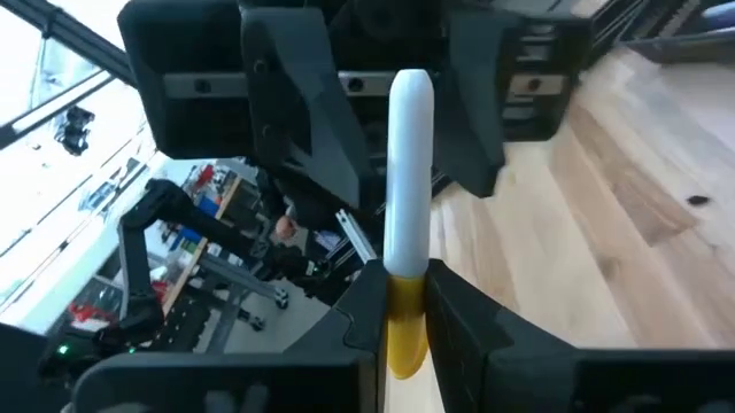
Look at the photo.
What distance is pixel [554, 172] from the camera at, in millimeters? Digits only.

446

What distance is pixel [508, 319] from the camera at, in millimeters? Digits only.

70

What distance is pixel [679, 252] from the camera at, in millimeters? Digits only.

289

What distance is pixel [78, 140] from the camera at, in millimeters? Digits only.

4525

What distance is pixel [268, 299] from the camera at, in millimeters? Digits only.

3901

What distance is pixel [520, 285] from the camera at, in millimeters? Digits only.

398

